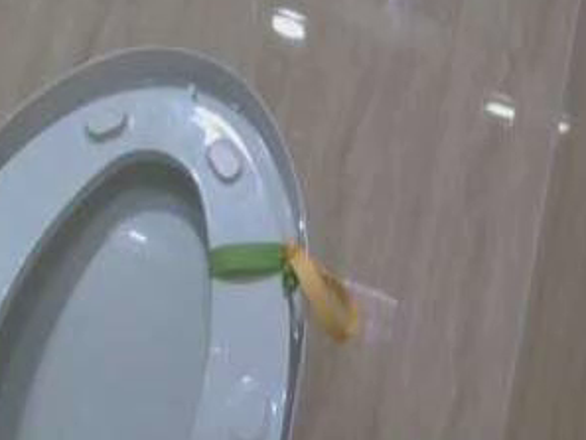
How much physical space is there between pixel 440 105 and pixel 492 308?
0.793 ft

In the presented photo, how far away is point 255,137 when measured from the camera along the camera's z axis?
0.72m

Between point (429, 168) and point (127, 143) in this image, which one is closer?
point (127, 143)

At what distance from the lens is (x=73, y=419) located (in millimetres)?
646

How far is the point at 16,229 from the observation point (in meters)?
0.66

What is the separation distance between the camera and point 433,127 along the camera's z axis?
0.95 m

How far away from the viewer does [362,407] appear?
34.77 inches

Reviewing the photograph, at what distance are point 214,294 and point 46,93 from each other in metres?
0.27

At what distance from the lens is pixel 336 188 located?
94.8cm

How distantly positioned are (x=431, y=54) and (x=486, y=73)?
0.285 feet

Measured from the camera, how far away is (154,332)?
2.211ft

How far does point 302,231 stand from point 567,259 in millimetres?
348

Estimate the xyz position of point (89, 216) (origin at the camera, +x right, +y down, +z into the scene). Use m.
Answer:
(-0.210, -0.002, 0.696)

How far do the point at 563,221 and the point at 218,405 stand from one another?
503mm

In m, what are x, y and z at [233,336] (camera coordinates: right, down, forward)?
(-0.054, 0.083, 0.611)

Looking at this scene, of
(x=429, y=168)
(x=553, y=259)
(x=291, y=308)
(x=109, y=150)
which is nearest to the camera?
(x=291, y=308)

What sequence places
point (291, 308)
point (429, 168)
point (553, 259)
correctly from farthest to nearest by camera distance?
point (429, 168)
point (553, 259)
point (291, 308)

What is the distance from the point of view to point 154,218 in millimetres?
710

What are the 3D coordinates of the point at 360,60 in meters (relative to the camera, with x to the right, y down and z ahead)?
(0.104, -0.180, 0.976)

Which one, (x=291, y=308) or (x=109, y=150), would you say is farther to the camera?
(x=109, y=150)

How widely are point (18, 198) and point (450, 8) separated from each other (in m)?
0.64

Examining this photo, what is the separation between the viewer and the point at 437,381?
34.60 inches

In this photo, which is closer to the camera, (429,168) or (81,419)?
(81,419)
